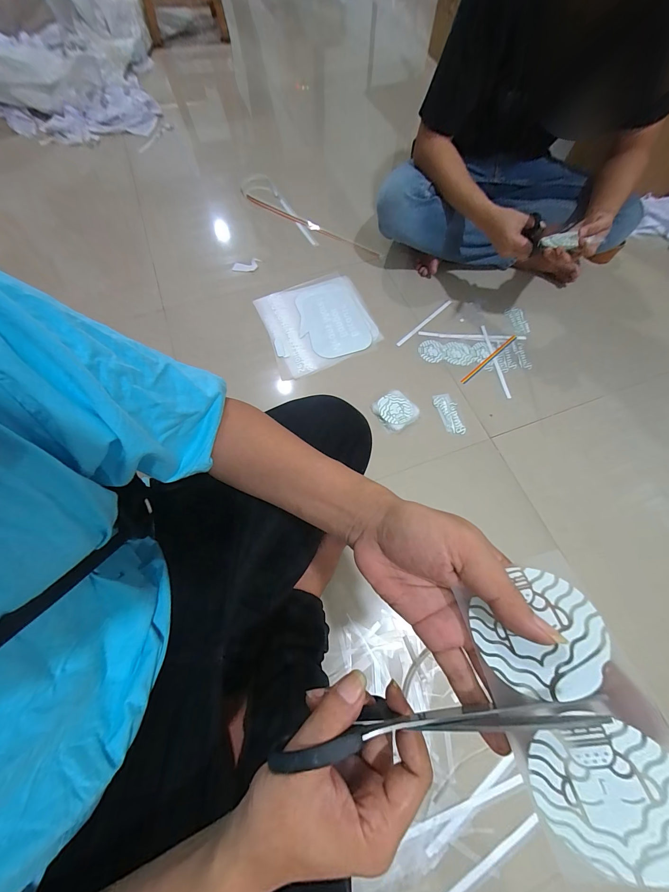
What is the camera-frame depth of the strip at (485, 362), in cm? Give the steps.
Opposite edges: (462, 383), (514, 335)
Physical span across the line of sight ≈ 17.7 cm
Span in the image = sqrt((514 - 462)^2 + (383 - 335)^2) = 71 px
Focal length ≈ 310 px
Depth = focal length * physical span / span in the image = 310 * 17.7 / 71 = 77.3 cm
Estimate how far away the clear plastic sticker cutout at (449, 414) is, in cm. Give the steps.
Opposite edges: (439, 394), (460, 435)
Physical span across the line of sight ≈ 10.4 cm
Span in the image = sqrt((460 - 439)^2 + (435 - 394)^2) = 46 px
Depth = focal length * physical span / span in the image = 310 * 10.4 / 46 = 70.1 cm
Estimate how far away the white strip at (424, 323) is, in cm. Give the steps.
Opposite edges: (396, 346), (452, 300)
Physical span across the line of sight ≈ 18.8 cm
Span in the image = sqrt((452 - 396)^2 + (346 - 300)^2) = 72 px
Depth = focal length * physical span / span in the image = 310 * 18.8 / 72 = 80.9 cm
